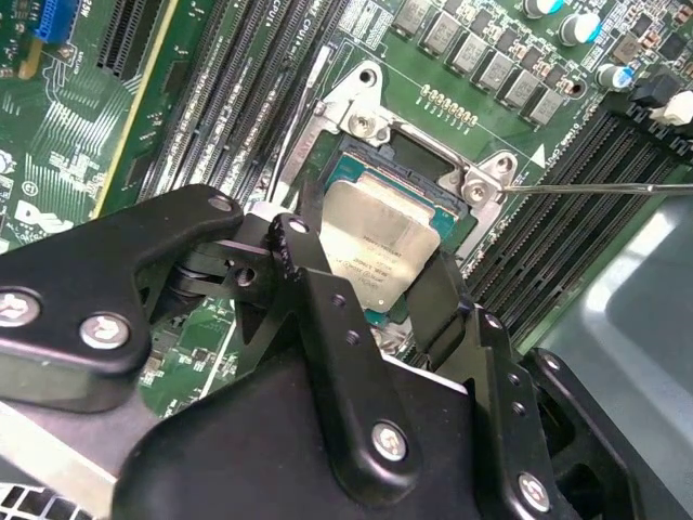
(1) From where the camera stands, is the spot at pixel (584, 445) or the spot at pixel (170, 398) closer?
Solution: The spot at pixel (584, 445).
(2) How much distance separates the camera from the spot at pixel (480, 353)?
Solution: About 10.2 cm.
(3) How far is the spot at pixel (340, 126) from me, looking through this camera?
Solution: About 14.0 cm.
(4) How far would I have to move to get from the spot at pixel (584, 445) to the spot at pixel (36, 502) in a straight line?
Solution: About 25.4 cm.
